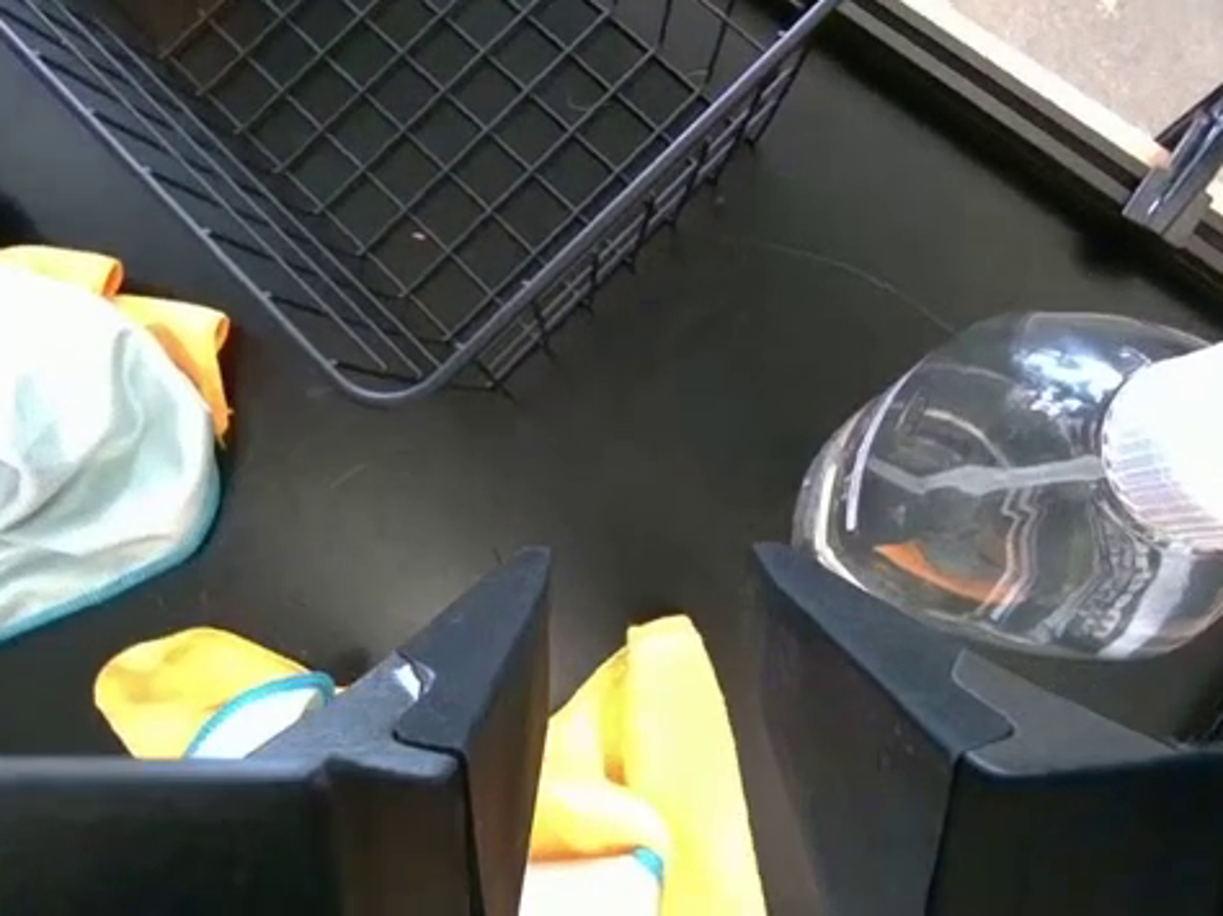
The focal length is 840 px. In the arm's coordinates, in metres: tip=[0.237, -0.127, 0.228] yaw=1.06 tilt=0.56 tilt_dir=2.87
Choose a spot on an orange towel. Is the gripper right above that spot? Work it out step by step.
Orange towel: pixel (636, 736)
Going straight down, the gripper lands at: (701, 595)
Gap right in the image ≈ -0.025 m
Gap up in the image ≈ -0.052 m
Image right, in the arm's axes = (cos(yaw), sin(yaw)) = (cos(1.06), sin(1.06)) = (0.489, 0.872)
Image up, in the arm's axes = (-sin(yaw), cos(yaw)) = (-0.872, 0.489)
Move = gap right · image right + gap up · image up = -0.025 · (0.489, 0.872) + (-0.052) · (-0.872, 0.489) = (0.033, -0.047) m
Target = tip + move = (0.237, -0.127) + (0.033, -0.047) = (0.270, -0.174) m
Length of the move = √(0.033² + (-0.047)²) = 0.057 m
Lined up (within 0.02 m)? 0.057 ≥ 0.02, so no
